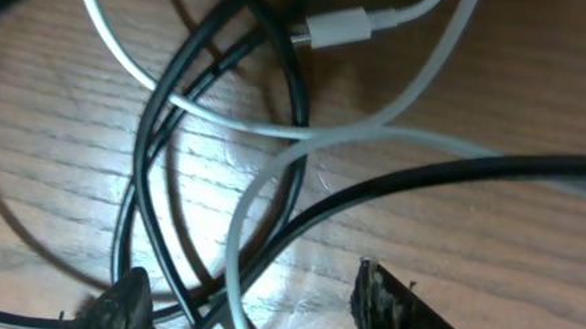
From the lens, pixel (268, 300) is about 15.6 centimetres away.
Straight-line distance, pixel (268, 300) to pixel (273, 101): 7.2 centimetres.
Pixel (412, 205) and pixel (341, 9) are 6.6 centimetres apart.
The range from the camera to pixel (43, 163) is 13.9 centimetres.
The distance between the lens and pixel (273, 101) is 13.4 centimetres.
Along the camera's viewing axis, pixel (341, 9) is 12.7 centimetres out.
From pixel (408, 152) to pixel (43, 163) it is 12.1 centimetres.
